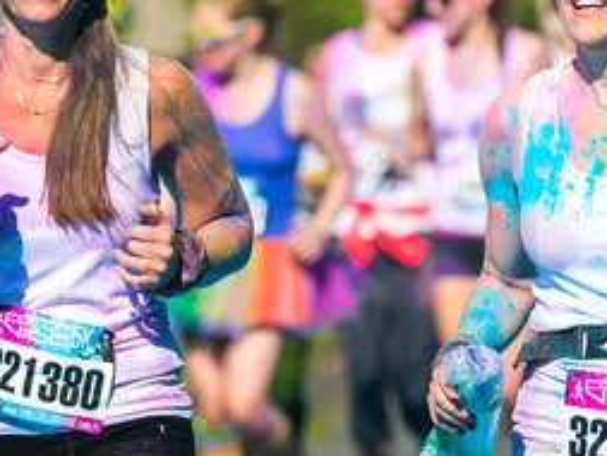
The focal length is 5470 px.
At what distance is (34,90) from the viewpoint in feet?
35.3

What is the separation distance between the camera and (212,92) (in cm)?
2097

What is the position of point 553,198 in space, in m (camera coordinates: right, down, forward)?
(0.48, -0.06, 10.44)

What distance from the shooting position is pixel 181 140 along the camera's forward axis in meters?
11.0

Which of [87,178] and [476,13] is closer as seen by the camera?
[87,178]

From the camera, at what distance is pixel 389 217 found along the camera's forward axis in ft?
70.2

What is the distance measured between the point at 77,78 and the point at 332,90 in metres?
11.5

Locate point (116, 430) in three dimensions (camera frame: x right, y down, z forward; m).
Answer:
(-0.36, 0.39, 10.42)

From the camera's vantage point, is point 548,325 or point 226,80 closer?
point 548,325

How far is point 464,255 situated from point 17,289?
1037 cm

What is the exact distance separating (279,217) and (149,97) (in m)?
10.1

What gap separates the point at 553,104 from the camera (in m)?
10.7

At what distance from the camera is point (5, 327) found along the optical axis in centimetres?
1046

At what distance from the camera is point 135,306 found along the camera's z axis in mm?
10543

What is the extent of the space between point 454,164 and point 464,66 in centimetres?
44

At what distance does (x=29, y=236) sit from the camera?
10.5m

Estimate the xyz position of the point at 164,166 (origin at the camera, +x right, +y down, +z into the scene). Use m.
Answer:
(-0.28, -0.12, 11.00)

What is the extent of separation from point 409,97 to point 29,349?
1137 centimetres

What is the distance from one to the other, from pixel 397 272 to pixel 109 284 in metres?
11.0

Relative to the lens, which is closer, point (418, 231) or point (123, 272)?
point (123, 272)

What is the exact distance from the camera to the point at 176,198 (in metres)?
11.1
